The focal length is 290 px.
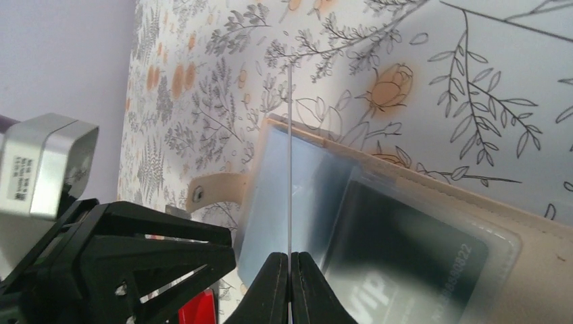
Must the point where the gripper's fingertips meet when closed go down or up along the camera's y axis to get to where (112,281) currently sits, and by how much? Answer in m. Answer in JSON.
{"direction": "down", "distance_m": 0.026}

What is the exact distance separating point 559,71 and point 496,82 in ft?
0.047

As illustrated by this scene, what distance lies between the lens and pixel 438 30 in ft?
0.339

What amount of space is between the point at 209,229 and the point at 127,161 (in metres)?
0.451

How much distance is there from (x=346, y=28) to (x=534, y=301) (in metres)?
0.124

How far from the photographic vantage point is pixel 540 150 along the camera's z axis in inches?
3.13

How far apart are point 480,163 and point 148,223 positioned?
178 mm

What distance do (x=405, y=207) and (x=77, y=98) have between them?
0.702 m

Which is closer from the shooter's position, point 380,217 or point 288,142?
point 380,217

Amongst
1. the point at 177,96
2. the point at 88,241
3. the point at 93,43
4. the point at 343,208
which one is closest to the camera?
the point at 343,208

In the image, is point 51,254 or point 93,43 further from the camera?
point 93,43

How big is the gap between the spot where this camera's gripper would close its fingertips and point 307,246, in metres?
0.043

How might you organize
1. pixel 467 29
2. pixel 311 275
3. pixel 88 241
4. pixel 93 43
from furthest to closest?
pixel 93 43 → pixel 88 241 → pixel 467 29 → pixel 311 275

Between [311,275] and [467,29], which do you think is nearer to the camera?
[311,275]

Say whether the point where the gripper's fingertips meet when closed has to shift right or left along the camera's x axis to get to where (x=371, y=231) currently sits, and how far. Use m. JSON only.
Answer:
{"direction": "right", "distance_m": 0.030}

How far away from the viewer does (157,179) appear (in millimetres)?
386

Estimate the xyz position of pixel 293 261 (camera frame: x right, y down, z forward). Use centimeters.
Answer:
(0.2, 2.9, 8.7)

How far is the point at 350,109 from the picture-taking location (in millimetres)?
134

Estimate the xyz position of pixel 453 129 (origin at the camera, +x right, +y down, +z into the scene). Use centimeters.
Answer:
(5.6, -1.2, 9.8)

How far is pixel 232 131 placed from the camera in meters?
0.224

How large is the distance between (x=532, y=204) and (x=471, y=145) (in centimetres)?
2.3

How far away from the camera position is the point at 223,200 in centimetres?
18.7

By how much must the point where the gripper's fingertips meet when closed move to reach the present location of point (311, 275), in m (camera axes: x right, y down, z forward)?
(0.004, -0.006, -0.021)

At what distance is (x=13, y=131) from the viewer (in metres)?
0.122

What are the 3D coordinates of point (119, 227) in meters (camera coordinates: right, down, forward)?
(-0.105, 0.039, 0.179)

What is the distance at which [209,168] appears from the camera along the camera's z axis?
0.834ft

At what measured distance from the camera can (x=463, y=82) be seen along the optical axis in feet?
0.316
